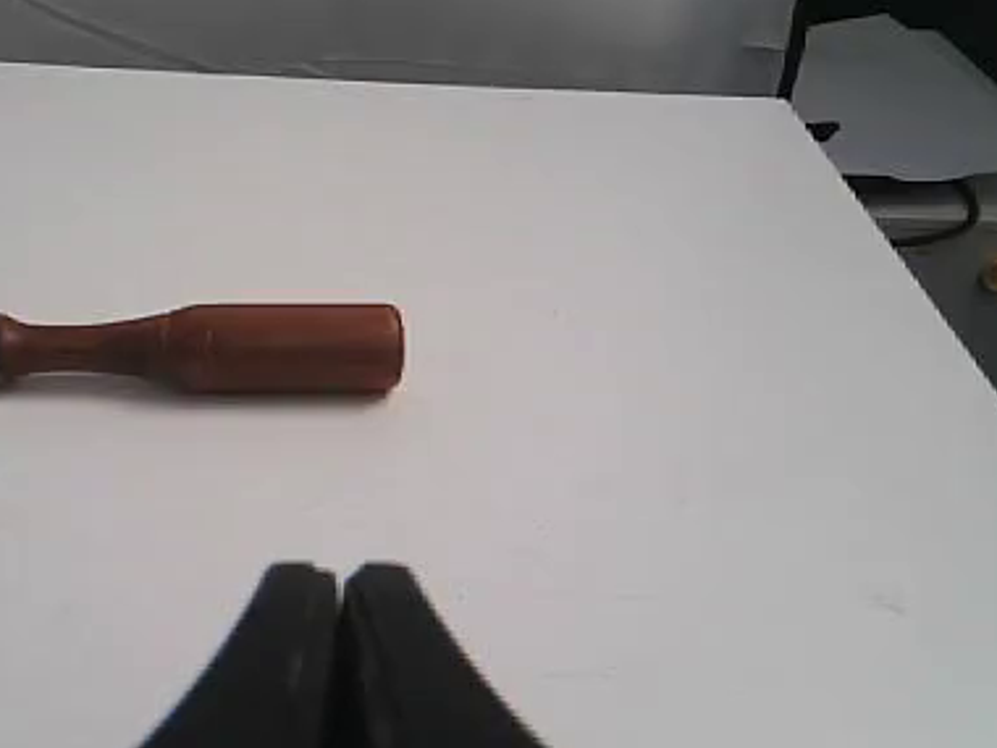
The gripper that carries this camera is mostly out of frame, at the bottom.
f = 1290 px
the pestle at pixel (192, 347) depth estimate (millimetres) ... 443
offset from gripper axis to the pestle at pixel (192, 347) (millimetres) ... left: 41; down: 76
